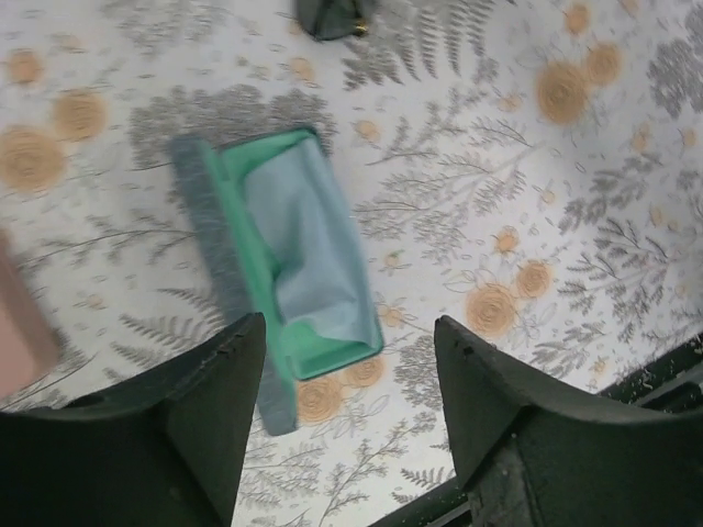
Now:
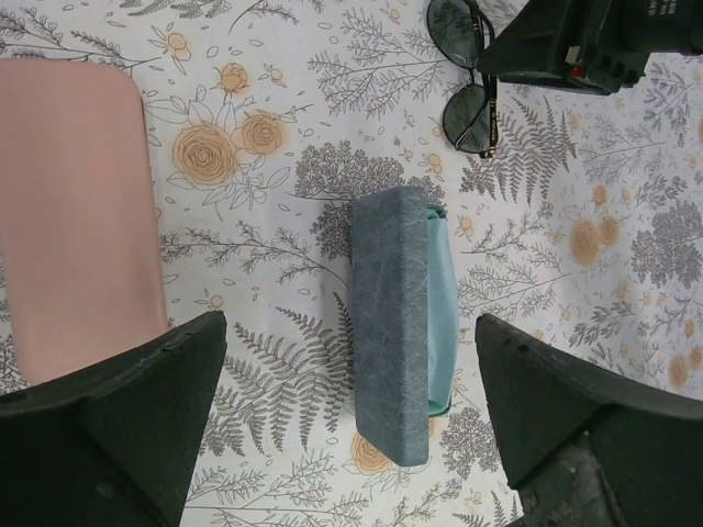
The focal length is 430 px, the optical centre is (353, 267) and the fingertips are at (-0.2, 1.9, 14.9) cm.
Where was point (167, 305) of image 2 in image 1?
[46, 318]
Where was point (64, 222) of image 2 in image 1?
out of view
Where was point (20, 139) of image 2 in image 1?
out of view
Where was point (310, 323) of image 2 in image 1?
[200, 294]
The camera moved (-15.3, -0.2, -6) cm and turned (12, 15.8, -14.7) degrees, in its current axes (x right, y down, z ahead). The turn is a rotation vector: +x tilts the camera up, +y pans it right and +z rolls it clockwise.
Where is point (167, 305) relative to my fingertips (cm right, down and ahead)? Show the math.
Match in image 1: (46, 318)
Lens distortion: small
With the camera's turn undone = (46, 318) rotated by (-12, -15.8, 14.7) degrees = (-218, 315)
Parallax in x = -218 − 167 = -385 px
Pixels from centre = -218 − 353 = -571 px
Depth = (focal length × move right − pixels from centre × move ahead) / parallax = (430 × (-15.3) − (-571) × (-6)) / (-385) = (-6579 − 3426) / (-385) = -10005 / (-385) = 26.0 cm
Right of the camera = (x − centre x) × depth / focal length = (167 − 353) × 26.0 / 430 = -11.2 cm
Down from the camera = (y − centre y) × depth / focal length = (305 − 267) × 26.0 / 430 = 2.3 cm
From the fingertips = (right, down, depth) − fingertips = (-11.2, 2.3, 26.0) − (-0.2, 1.9, 14.9) = (-11.0, 0.4, 11.1) cm
Between the fingers? no
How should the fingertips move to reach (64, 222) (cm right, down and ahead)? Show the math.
Match in image 1: out of view, so can't triangulate
Depth by eye ≈ 21.1 cm
Right of the camera ≈ -14.4 cm
Down from the camera ≈ -2.3 cm
From the fingertips = (right, down, depth) − fingertips = (-14.4, -2.3, 21.1) − (-0.2, 1.9, 14.9) = (-14.2, -4.2, 6.2) cm
Between the fingers? no
